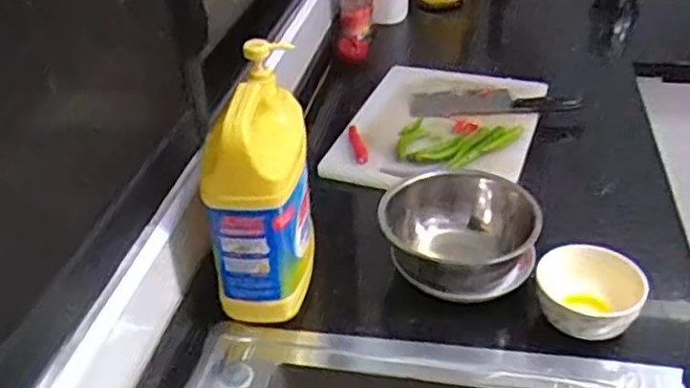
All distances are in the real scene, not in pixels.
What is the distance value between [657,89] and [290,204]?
1011 millimetres

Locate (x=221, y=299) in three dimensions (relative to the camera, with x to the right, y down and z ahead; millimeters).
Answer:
(-146, 124, 841)

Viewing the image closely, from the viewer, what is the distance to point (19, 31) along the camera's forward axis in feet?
3.30

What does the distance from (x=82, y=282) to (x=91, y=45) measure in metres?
0.38

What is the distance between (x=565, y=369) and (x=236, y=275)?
1.228 feet

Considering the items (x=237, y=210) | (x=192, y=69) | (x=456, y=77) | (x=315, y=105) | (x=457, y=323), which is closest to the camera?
(x=237, y=210)

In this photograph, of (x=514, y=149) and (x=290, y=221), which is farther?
(x=514, y=149)

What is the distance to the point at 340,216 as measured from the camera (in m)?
1.23

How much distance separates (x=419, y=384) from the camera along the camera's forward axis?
79.0cm

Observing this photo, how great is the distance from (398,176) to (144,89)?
0.40 m

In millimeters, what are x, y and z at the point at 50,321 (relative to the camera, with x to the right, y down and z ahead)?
(-281, 122, 681)

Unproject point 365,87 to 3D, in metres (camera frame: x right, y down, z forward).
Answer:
(0.042, -0.219, 1.466)

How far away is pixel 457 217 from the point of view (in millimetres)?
970

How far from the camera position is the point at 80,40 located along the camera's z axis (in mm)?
954

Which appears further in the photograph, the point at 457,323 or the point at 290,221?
the point at 457,323

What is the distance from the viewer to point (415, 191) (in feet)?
3.18

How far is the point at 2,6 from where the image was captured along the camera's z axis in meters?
1.00

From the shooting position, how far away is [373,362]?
31.76 inches

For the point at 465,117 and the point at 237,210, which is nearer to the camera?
the point at 237,210

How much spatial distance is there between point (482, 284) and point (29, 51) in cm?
71.2

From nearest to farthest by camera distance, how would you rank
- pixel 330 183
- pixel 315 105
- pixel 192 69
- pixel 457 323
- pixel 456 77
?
pixel 192 69 → pixel 457 323 → pixel 330 183 → pixel 456 77 → pixel 315 105

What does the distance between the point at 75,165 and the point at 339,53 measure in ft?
2.26

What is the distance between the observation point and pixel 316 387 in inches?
32.24
